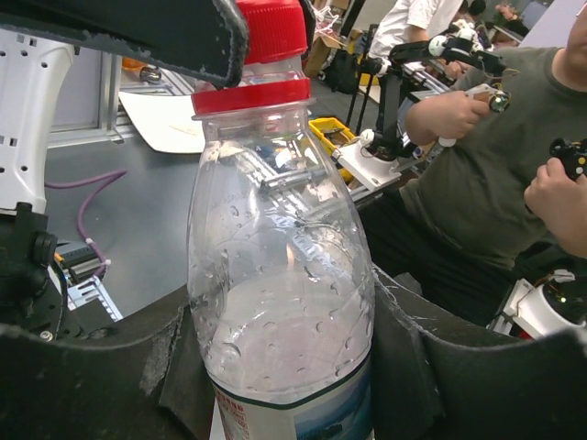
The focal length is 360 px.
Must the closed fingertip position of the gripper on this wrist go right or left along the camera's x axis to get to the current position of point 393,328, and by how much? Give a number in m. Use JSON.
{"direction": "right", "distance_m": 0.025}

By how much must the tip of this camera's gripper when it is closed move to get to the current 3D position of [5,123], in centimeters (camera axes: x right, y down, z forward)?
(-28.4, -11.5, 19.8)

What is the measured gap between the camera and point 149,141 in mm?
720

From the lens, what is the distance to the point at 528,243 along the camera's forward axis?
874mm

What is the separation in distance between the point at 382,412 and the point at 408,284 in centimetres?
99.4

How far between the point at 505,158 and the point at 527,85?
0.15m

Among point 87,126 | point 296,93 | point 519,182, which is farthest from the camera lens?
point 519,182

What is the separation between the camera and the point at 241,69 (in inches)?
2.99

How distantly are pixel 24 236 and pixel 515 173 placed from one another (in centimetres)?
87.2

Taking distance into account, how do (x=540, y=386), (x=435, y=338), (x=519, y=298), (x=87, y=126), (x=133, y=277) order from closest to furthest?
(x=540, y=386) → (x=435, y=338) → (x=133, y=277) → (x=87, y=126) → (x=519, y=298)

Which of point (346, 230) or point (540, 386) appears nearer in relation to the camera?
point (540, 386)

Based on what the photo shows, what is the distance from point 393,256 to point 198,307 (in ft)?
3.19

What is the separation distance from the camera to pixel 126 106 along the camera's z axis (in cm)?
76.8

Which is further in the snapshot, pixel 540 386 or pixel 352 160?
pixel 352 160

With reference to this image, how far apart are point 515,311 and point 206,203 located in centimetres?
92.8

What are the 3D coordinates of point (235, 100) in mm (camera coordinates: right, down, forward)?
(-15, -29, 85)

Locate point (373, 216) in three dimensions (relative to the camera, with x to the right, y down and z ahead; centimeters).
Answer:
(22.8, -1.8, 106.2)

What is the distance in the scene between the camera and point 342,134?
2.84 meters

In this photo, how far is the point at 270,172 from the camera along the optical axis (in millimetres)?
89

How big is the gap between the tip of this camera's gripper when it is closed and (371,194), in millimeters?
823

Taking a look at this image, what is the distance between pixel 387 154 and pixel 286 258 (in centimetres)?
89.0

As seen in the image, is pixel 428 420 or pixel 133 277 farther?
pixel 133 277

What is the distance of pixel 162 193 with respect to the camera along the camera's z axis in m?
0.66

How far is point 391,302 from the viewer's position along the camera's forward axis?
0.10 m

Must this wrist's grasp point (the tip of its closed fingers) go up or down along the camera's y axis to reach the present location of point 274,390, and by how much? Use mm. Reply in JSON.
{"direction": "down", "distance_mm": 23}

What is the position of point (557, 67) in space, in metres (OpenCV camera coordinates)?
(0.491, -0.293, 0.669)

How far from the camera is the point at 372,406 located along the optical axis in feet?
0.35
